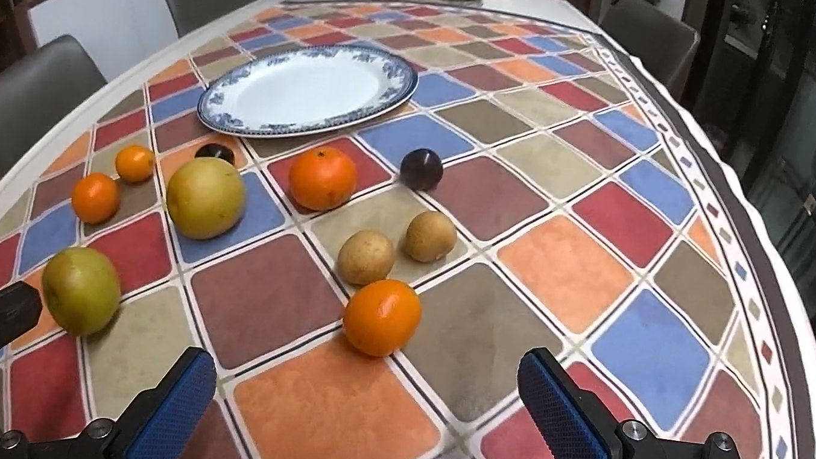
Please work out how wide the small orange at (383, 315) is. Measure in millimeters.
35 millimeters
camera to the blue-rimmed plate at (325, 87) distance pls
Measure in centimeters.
34.9 centimeters
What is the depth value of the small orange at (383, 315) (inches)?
5.8 inches
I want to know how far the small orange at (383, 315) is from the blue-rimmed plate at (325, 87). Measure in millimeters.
276 millimeters
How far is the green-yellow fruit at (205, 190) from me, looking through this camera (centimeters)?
18.7 centimeters
